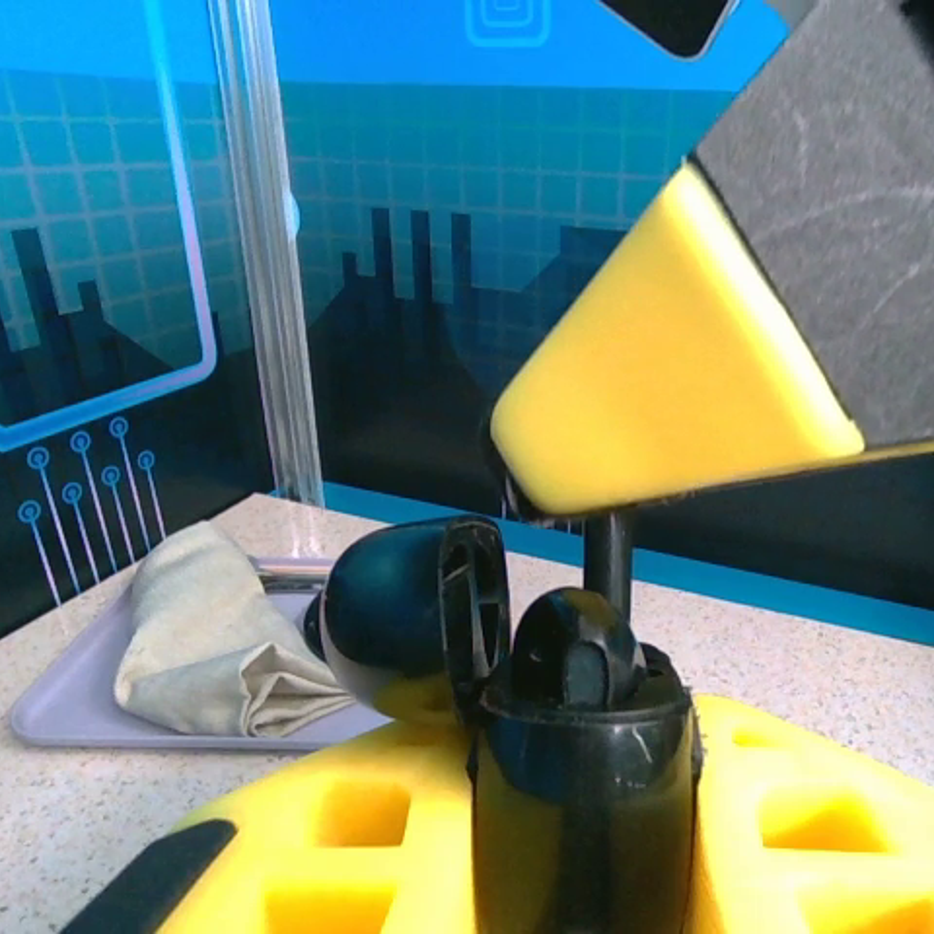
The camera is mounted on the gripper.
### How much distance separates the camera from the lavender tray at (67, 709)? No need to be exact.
Close to 51 cm.

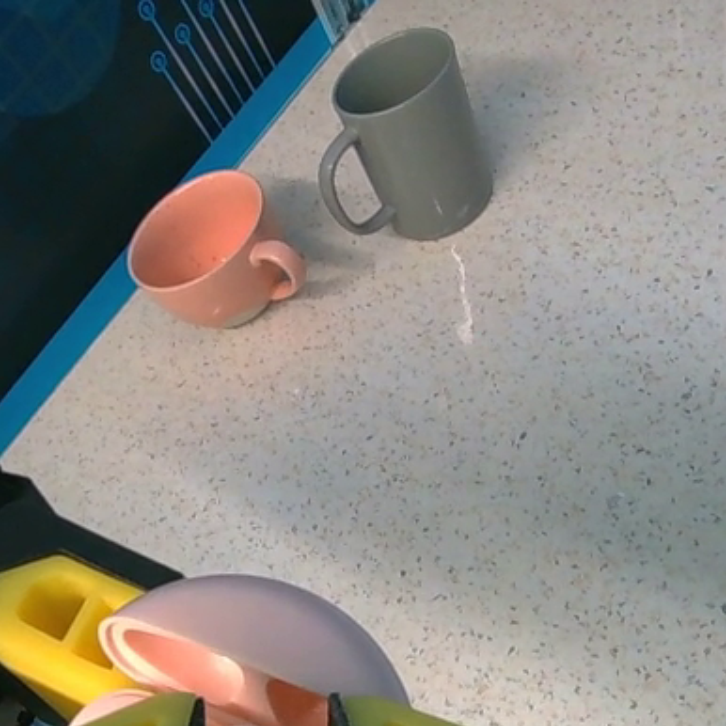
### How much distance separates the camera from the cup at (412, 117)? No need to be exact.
Close to 45 cm.

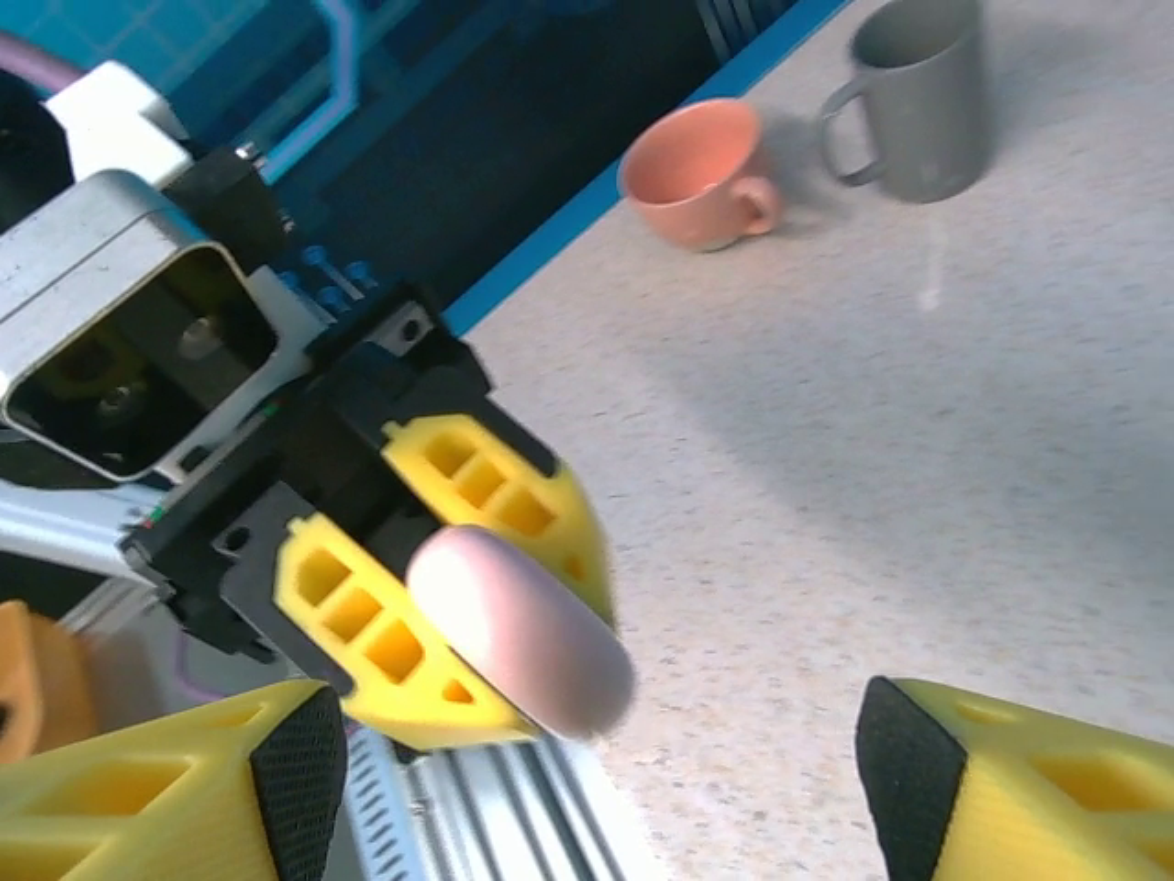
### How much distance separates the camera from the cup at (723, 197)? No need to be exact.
Close to 53 cm.

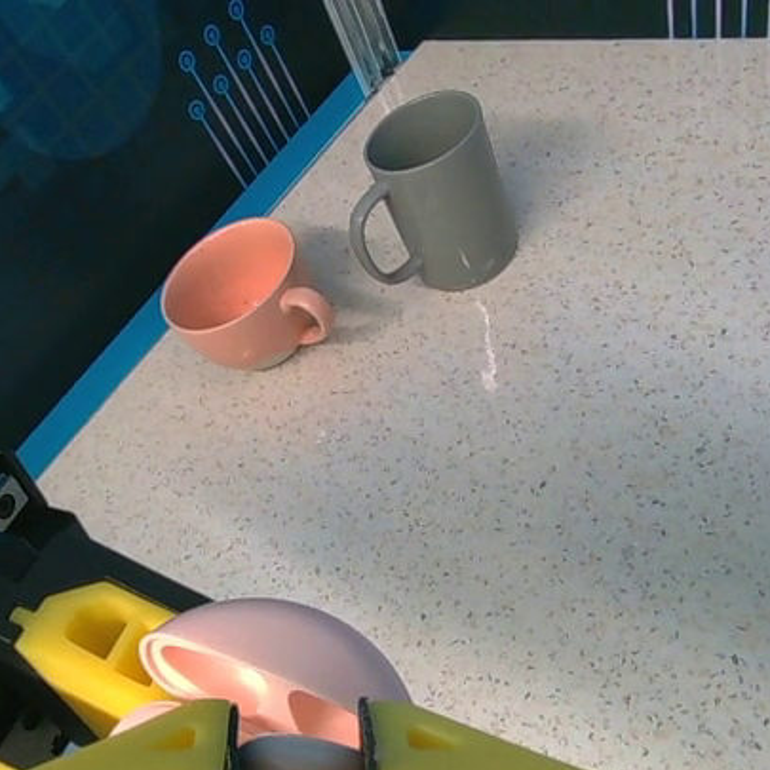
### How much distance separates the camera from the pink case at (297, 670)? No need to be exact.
Close to 11 cm.

